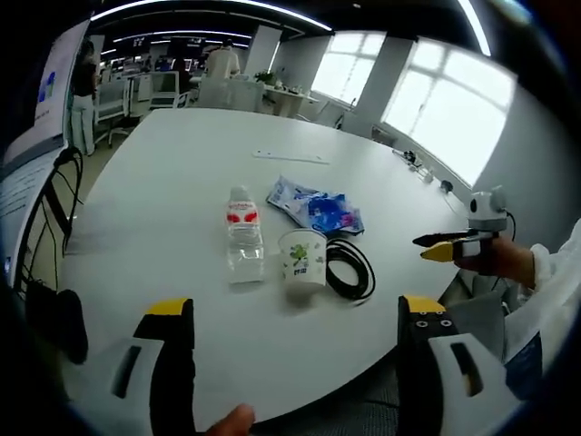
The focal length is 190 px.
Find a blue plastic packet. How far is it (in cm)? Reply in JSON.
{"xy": [316, 209], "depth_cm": 37.4}
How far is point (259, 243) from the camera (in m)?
0.246
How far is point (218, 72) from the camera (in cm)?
186.5
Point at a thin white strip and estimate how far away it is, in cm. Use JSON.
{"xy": [290, 156], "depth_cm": 61.4}
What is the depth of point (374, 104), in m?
2.575
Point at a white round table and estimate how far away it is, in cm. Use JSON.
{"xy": [163, 182], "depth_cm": 33.9}
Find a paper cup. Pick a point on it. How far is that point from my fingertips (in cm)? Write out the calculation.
Where the fingertips would meet: at (292, 290), depth: about 12.4 cm
Paper cup: at (303, 258), depth: about 24.5 cm
Forward = object depth - fingertip depth = 24.5 - 12.4 = 12.1 cm
Right of the fingertips: about 1.2 cm
Down from the fingertips: about 0.4 cm
Straight-line distance = sqrt(forward^2 + right^2 + down^2) = sqrt(12.1^2 + 1.2^2 + 0.4^2) = 12.2 cm
